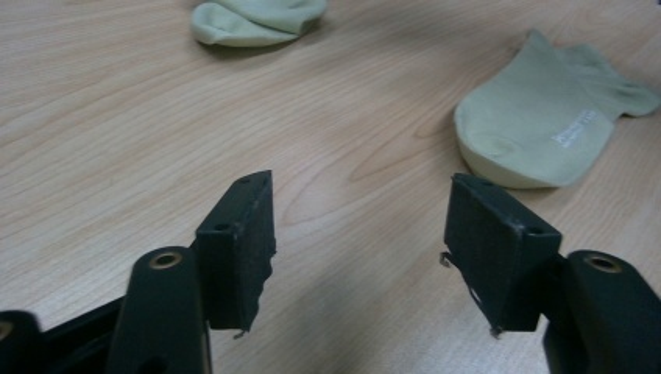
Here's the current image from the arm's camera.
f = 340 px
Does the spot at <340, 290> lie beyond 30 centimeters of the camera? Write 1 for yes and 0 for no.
0
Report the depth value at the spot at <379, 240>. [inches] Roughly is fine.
6 inches.
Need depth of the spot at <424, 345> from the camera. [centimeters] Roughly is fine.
12 centimeters.
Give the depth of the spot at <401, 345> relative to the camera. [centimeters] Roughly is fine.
12 centimeters.
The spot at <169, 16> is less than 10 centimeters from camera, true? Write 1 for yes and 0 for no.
0
